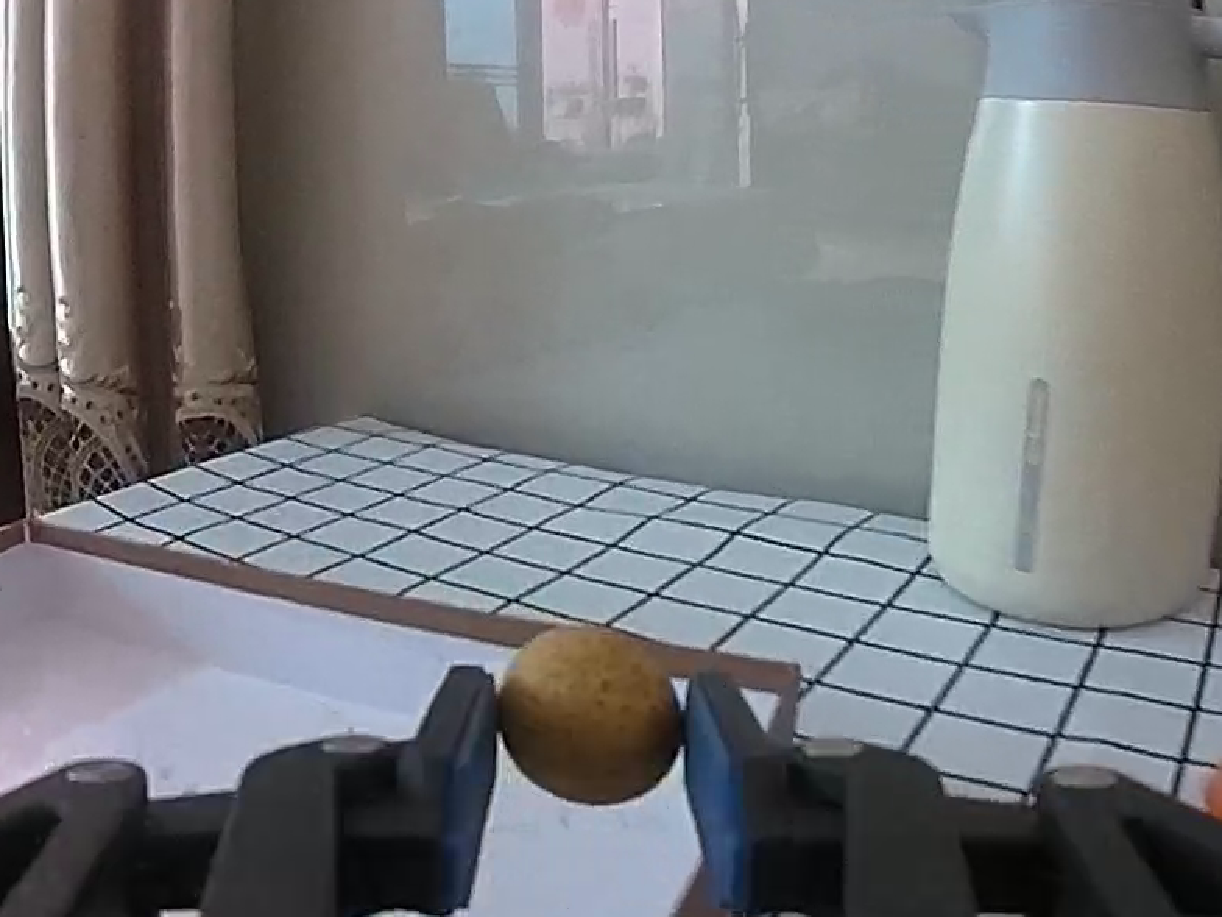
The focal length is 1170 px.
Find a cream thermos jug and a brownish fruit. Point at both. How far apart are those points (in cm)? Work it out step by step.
Cream thermos jug: at (1090, 253), depth ≈ 43.4 cm
Brownish fruit: at (588, 710), depth ≈ 13.0 cm
Difference in the image plane ≈ 22.4 cm
Depth difference = 43.4 - 13.0 = 30.4 cm
Total distance = √(difference in the image plane² + depth difference²) = √(22.4² + 30.4²) = 37.8 cm
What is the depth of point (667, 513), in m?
0.620
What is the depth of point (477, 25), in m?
0.728
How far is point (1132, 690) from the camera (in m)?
0.415
